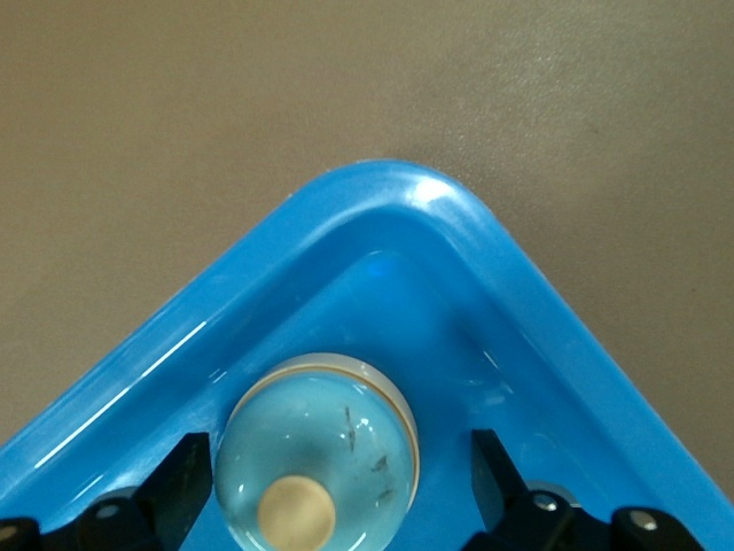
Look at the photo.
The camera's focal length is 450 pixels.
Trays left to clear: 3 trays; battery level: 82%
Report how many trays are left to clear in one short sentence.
There are 3 trays left to clear.
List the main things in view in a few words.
blue tray, light blue dome with cream button, black gripper fingers, brown surface
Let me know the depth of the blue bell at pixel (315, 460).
roughly 0.114 meters
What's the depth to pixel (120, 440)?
roughly 0.144 meters
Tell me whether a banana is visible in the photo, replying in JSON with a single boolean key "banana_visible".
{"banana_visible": false}
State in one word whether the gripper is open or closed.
Open
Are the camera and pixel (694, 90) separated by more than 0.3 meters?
no
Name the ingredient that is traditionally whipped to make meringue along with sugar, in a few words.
egg whites
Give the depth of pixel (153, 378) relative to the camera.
roughly 0.126 meters
